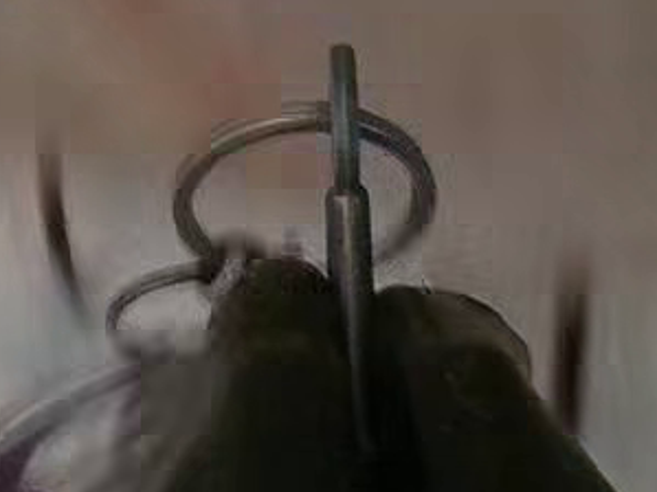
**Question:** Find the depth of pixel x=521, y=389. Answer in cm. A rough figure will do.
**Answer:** 7

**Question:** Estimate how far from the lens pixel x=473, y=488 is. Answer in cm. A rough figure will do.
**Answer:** 6

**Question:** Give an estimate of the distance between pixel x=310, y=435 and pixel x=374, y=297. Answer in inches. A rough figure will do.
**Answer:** 1

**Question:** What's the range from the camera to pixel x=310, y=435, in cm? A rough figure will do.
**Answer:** 6

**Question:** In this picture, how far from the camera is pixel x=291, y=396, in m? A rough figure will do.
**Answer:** 0.07

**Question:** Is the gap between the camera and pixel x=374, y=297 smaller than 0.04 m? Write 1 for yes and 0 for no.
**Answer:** 0

